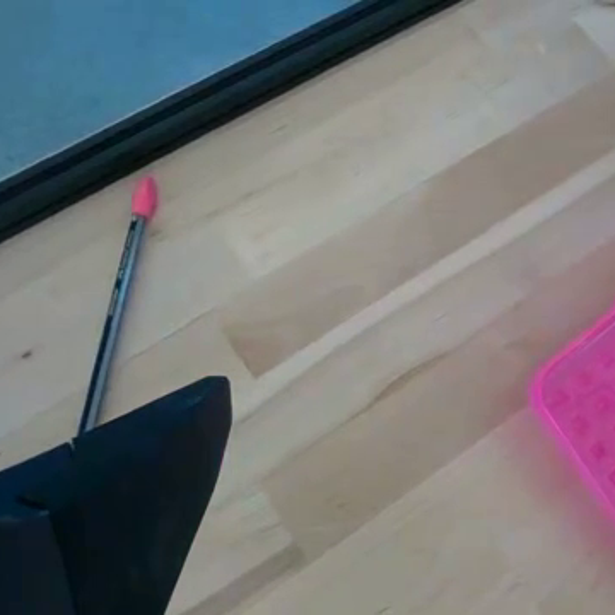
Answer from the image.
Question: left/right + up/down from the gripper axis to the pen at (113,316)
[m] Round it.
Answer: 0.16 m to the left, 0.05 m down

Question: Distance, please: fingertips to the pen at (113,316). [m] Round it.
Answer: 0.25 m

